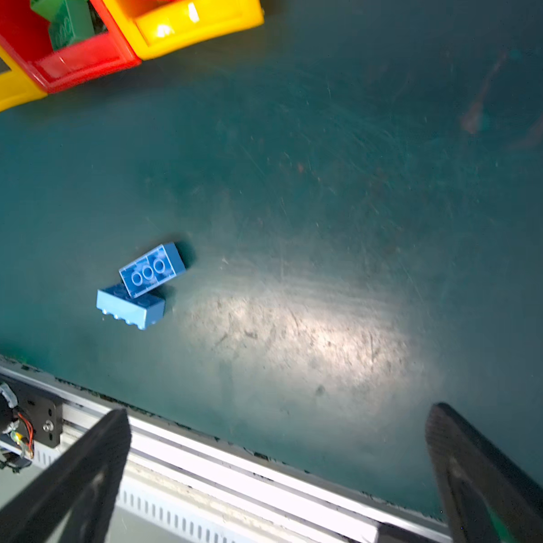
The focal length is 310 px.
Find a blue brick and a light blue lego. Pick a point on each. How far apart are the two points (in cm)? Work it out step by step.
Blue brick: pixel (143, 311), depth ≈ 31.1 cm
Light blue lego: pixel (158, 266), depth ≈ 31.4 cm
Offset in the image plane ≈ 4.5 cm
Depth offset = 31.4 − 31.1 = 0.3 cm
Straight-line distance = √(offset in the image plane² + depth offset²) = √(4.5² + 0.3²) = 4.5 cm
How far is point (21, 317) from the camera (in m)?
0.42
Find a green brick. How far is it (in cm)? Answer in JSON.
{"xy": [70, 29], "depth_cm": 27.8}
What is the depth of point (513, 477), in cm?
6.6
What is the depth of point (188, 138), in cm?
30.4
